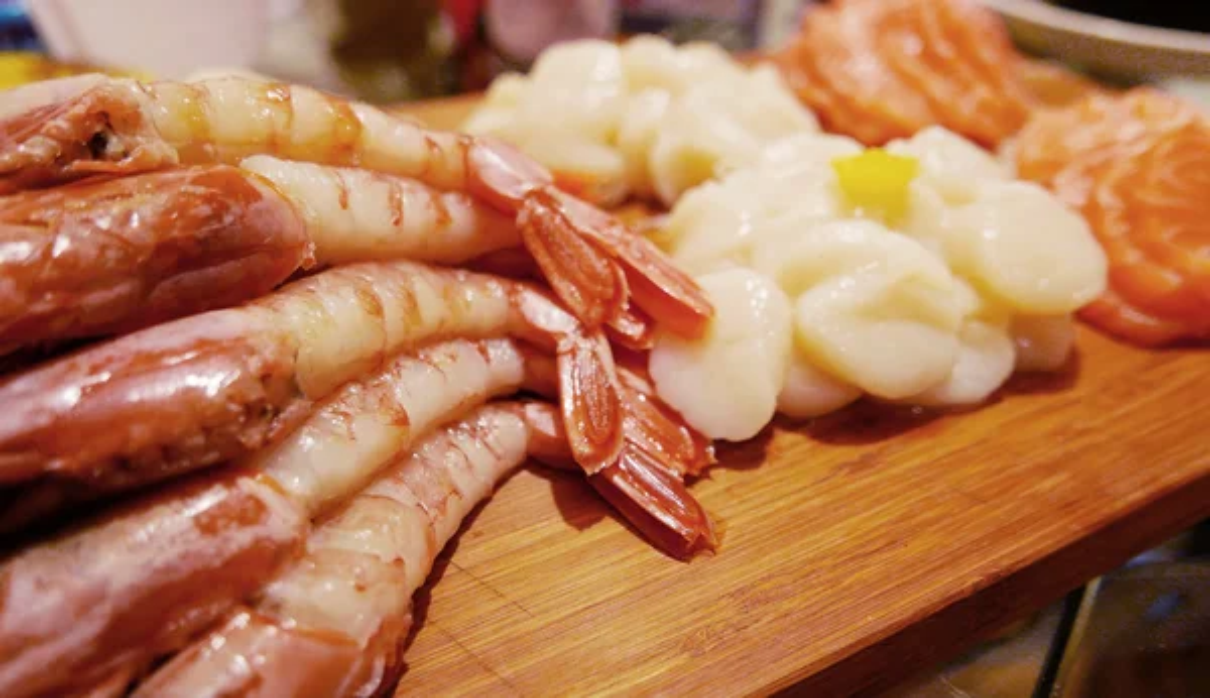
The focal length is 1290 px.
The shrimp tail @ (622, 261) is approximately 0.8 inches in width.
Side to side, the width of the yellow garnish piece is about 0.7 inches.
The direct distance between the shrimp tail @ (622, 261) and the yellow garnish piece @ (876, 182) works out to 2.7 inches.
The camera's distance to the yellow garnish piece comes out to 11.9 inches.
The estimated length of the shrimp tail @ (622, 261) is 1.8 inches.
